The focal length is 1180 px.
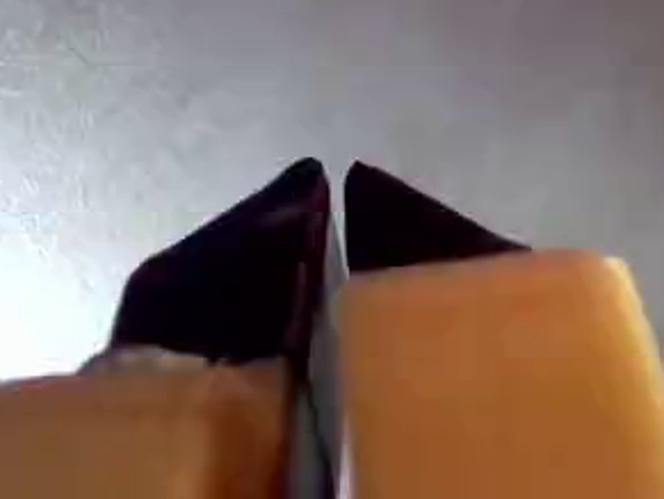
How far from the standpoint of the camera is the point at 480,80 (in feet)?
0.901

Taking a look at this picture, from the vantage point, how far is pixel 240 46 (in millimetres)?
236

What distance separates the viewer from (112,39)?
0.221 metres

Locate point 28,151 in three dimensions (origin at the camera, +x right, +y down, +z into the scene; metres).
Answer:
(-0.055, -0.018, 0.223)

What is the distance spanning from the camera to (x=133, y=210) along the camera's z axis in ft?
0.796

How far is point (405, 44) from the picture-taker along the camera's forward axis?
258 mm

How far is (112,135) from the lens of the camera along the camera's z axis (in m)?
0.231

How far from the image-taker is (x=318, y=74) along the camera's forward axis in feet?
0.820

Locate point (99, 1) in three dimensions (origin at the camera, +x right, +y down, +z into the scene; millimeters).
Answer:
(-41, -44, 216)

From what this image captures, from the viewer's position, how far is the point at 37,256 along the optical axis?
9.29 inches

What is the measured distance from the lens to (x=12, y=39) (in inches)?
8.32
